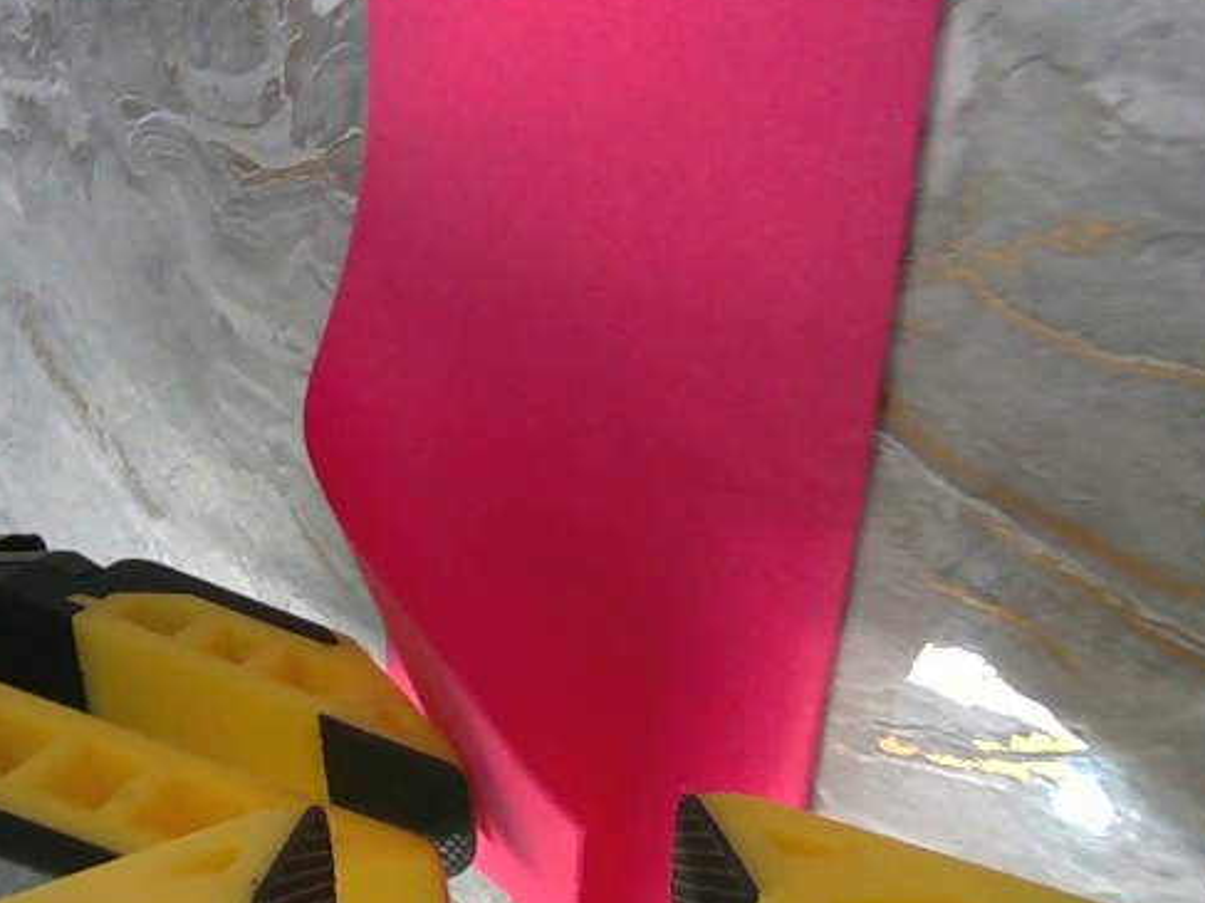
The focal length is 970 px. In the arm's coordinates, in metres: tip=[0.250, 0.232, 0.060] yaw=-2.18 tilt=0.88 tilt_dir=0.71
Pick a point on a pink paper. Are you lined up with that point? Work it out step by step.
Pink paper: at (661, 256)
Going straight down, the gripper lands at: (785, 689)
Gap right in the image ≈ -0.019 m
Gap up in the image ≈ 0.054 m
Image right, in the arm's axes = (cos(yaw), sin(yaw)) = (cos(-2.18), sin(-2.18)) = (-0.572, -0.820)
Image up, in the arm's axes = (-sin(yaw), cos(yaw)) = (0.820, -0.572)
Move = gap right × image right + gap up × image up = -0.019 × (-0.572, -0.820) + 0.054 × (0.820, -0.572) = (0.055, -0.015) m
Target = tip + move = (0.250, 0.232) + (0.055, -0.015) = (0.305, 0.217) m
Length of the move = √(0.055² + (-0.015)²) = 0.057 m
Lined up (within 0.02 m)? 0.057 ≥ 0.02, so no
